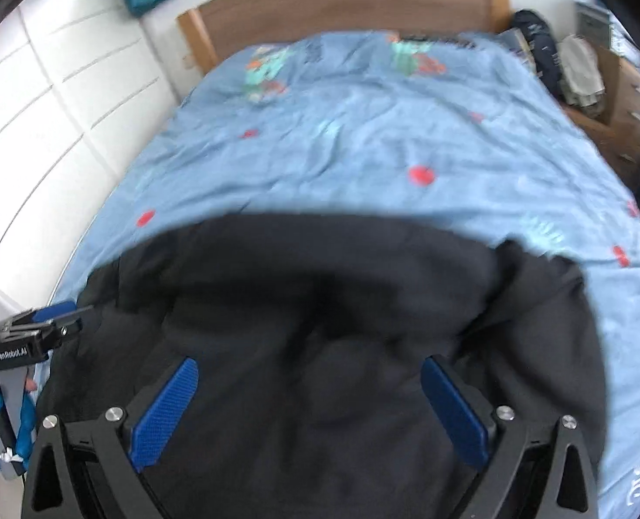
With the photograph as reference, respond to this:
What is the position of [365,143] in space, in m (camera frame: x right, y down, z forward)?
(0.077, -0.197, 0.426)

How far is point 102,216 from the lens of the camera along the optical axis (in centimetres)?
51.0

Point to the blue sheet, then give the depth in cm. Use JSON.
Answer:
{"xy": [357, 158], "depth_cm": 40.5}

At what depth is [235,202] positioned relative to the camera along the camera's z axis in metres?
0.390

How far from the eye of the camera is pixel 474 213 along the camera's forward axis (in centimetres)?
29.8

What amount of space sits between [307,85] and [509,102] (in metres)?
0.576

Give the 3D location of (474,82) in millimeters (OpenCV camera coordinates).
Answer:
(440, -515, 552)

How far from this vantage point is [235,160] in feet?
1.550

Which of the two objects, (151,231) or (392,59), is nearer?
(151,231)

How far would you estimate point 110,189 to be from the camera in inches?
33.58

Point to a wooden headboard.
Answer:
(335, 11)

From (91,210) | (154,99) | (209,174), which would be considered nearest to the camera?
(209,174)

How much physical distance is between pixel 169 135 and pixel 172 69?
2.683ft

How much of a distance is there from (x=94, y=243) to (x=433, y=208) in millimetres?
654

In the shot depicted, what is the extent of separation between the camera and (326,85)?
0.662 m

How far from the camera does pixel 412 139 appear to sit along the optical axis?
1.347ft

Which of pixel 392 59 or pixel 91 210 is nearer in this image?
pixel 392 59

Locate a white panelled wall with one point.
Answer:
(51, 116)

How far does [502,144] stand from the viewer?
1.199 feet

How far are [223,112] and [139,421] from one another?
0.850 metres
